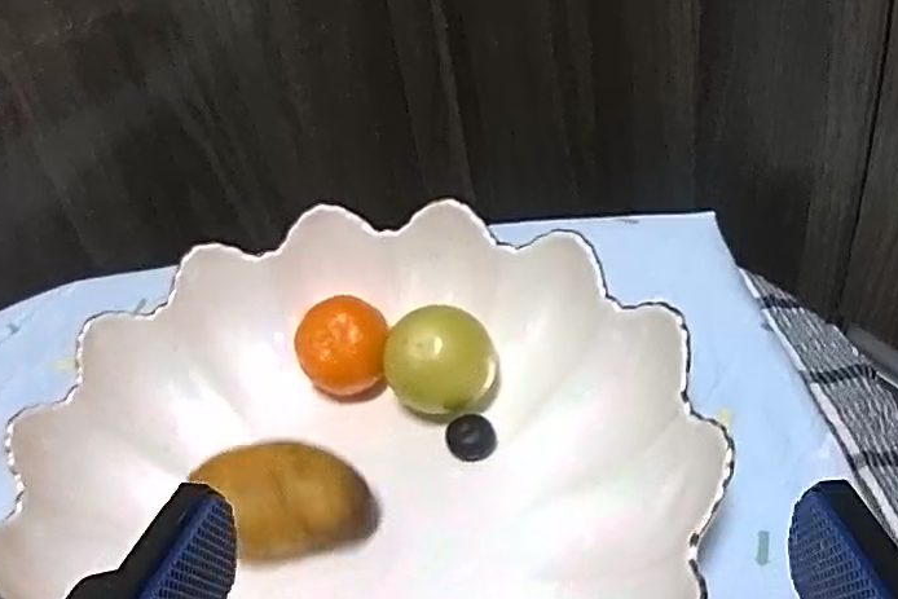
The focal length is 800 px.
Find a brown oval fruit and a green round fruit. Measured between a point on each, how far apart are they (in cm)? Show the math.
Brown oval fruit: pixel (294, 496), depth ≈ 29.3 cm
Green round fruit: pixel (439, 360), depth ≈ 33.1 cm
Gap across the image ≈ 7.4 cm
Depth gap = 33.1 − 29.3 = 3.8 cm
Straight-line distance = √(gap across the image² + depth gap²) = √(7.4² + 3.8²) = 8.3 cm
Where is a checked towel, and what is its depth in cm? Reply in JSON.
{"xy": [857, 402], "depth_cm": 34.1}
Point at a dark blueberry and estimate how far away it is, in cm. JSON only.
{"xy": [471, 437], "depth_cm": 33.3}
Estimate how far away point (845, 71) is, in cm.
35.5
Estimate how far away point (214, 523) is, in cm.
10.3
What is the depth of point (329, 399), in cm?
36.8
